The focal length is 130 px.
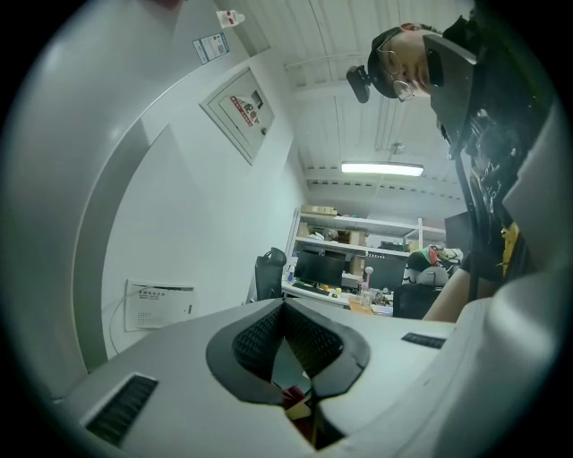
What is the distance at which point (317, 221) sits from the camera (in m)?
2.35

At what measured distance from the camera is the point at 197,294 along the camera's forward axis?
0.58 m

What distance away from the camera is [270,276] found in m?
1.23

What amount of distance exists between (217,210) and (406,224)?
2459mm

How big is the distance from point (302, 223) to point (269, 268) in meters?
1.18

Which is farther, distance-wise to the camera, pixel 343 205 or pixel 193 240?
pixel 343 205

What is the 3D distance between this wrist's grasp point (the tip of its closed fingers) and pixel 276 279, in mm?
1301

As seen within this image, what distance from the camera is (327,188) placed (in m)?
2.89

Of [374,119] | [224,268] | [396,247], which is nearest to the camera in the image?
[224,268]

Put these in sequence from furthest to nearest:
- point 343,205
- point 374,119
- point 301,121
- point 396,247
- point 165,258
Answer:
point 343,205 > point 396,247 > point 301,121 > point 374,119 > point 165,258

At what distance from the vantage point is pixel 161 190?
0.39 meters

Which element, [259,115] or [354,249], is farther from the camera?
[354,249]

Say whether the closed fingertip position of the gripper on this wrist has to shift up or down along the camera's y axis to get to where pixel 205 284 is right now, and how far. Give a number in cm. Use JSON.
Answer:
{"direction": "down", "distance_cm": 24.3}

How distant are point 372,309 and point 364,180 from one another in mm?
2212

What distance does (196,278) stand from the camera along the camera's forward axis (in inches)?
22.58

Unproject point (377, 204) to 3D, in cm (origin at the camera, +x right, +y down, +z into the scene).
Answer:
(193.2, -51.6, 248.9)

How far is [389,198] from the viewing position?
7.839ft

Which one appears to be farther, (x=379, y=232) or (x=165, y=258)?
(x=379, y=232)

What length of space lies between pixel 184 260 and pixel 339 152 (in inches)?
96.82

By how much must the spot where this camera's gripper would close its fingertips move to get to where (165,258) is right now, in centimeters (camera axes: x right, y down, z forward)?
(-49.0, 6.8, 32.1)

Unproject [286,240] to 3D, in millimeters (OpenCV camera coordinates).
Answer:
(14, 177, 2110)

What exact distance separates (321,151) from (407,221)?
8.079 ft

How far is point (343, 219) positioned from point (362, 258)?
2.179 ft

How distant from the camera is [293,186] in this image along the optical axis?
2106mm

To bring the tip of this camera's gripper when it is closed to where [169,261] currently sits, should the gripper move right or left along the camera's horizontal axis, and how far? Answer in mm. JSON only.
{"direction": "left", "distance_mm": 484}

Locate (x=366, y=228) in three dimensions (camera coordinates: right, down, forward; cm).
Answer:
(142.8, -0.7, 215.9)

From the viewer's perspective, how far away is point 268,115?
0.87m
